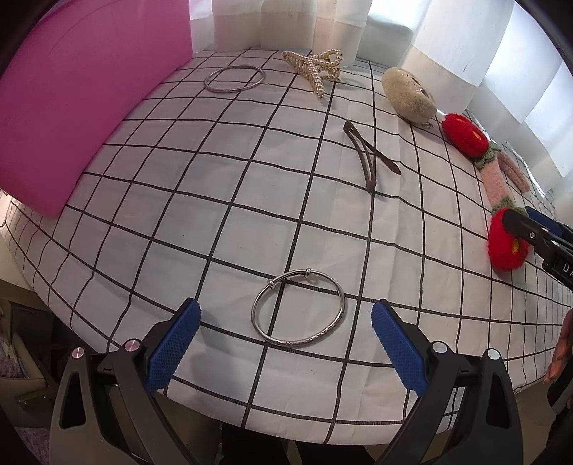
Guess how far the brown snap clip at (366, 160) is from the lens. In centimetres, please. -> 16.4cm
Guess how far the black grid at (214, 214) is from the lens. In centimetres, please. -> 14.0cm
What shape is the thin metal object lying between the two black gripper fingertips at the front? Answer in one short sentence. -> It is a thin round hoop.
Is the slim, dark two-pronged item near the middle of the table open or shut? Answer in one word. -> Open
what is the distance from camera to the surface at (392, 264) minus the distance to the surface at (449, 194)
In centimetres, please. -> -2.8cm
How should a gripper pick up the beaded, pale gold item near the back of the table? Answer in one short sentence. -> Grip it gently so the beads aren't knocked loose.
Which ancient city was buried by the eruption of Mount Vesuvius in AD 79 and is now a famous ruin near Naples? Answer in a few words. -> Pompeii
